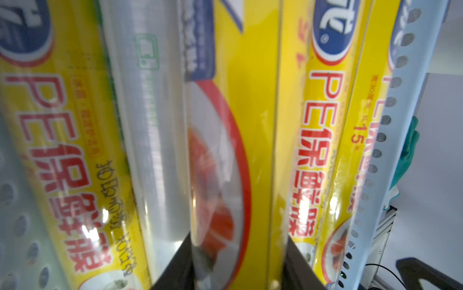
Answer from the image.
which direction should the robot hand go, and how much, to face the plastic wrap at (x=57, y=105) straight on
No need to be exact. 70 mm to the left and 71 mm up
Find the distance between the plastic wrap at (x=57, y=105) and the camera. No need to be exact. 64 mm
